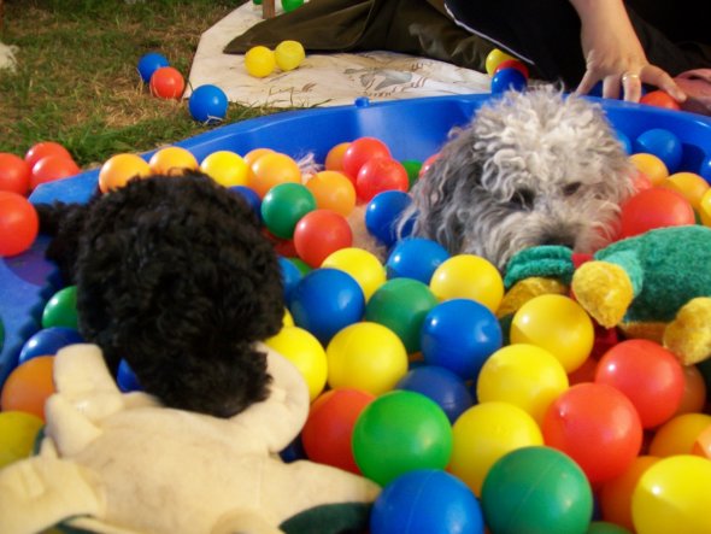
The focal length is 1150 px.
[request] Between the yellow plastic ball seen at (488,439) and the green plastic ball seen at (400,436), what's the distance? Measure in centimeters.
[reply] Estimated: 7.9 centimetres.
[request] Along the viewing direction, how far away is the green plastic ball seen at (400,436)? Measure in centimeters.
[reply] Depth: 84.9 centimetres.
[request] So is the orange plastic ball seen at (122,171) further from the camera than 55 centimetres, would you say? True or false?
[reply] true
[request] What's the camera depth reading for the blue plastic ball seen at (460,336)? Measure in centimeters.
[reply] Maybe 100.7 centimetres.
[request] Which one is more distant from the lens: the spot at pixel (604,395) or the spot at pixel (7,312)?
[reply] The spot at pixel (7,312) lies farther out.
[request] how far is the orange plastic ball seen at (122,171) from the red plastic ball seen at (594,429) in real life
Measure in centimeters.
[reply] Just about 66.9 centimetres.
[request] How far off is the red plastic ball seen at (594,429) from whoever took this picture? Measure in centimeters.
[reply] The depth is 88.7 centimetres.
